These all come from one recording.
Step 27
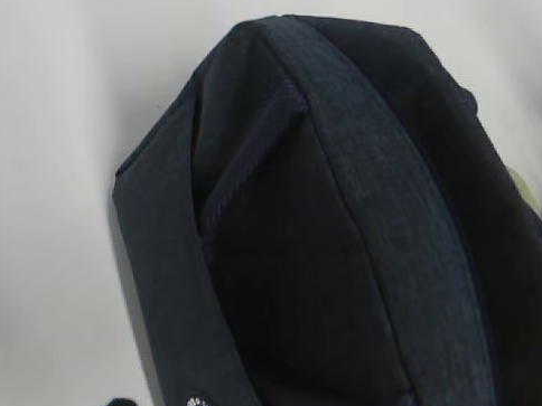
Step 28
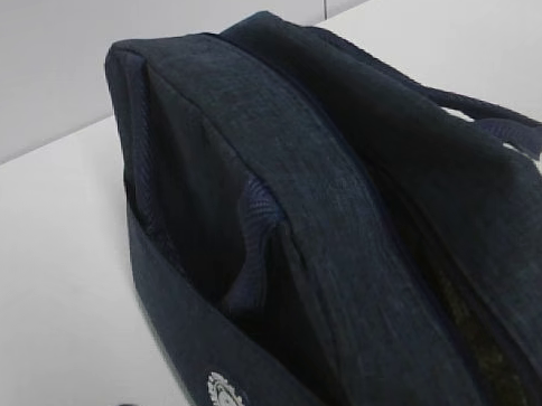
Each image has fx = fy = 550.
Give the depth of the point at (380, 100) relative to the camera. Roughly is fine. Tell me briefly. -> Close to 9 inches.
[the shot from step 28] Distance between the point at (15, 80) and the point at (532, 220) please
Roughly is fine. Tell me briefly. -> Straight line: 17 inches.
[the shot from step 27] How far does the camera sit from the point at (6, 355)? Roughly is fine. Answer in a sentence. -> It's 12 inches away.
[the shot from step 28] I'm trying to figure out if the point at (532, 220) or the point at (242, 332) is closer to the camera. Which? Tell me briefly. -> The point at (532, 220), by the look of it.
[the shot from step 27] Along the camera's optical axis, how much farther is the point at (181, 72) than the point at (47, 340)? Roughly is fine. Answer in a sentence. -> It's 3 inches deeper.
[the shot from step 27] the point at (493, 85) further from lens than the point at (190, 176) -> yes
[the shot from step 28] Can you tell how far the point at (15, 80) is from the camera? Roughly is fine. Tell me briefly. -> Estimated at 19 inches.
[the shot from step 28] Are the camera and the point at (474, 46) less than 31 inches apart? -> yes
